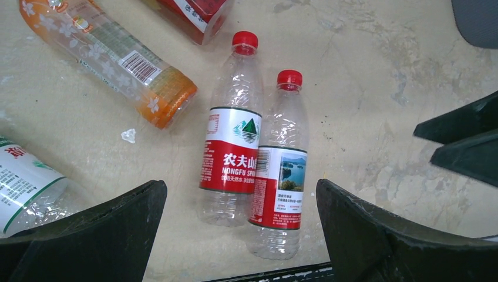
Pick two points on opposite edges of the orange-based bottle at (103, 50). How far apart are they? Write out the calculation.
Physical size ≈ 5.4 cm
Opposite edges: (89, 70), (122, 27)
Apparent size = √((122 − 89)² + (70 − 27)²) = 54 px
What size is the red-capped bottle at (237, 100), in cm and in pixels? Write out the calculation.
Physical size ≈ 22.3 cm
Opposite edges: (221, 225), (247, 32)
Apparent size = √((247 − 221)² + (225 − 32)²) = 195 px
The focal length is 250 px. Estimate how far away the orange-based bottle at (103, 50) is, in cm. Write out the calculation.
Distance = focal length × physical size ÷ apparent size = 250 × 5.4 ÷ 54 = 25.0 cm
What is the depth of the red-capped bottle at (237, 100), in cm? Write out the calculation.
Distance = focal length × physical size ÷ apparent size = 250 × 22.3 ÷ 195 = 28.6 cm
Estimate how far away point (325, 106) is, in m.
0.380
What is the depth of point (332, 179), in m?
0.373
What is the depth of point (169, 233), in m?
0.302
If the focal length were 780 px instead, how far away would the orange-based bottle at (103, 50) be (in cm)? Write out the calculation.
Distance = focal length × physical size ÷ apparent size = 780 × 5.4 ÷ 54 = 78.0 cm
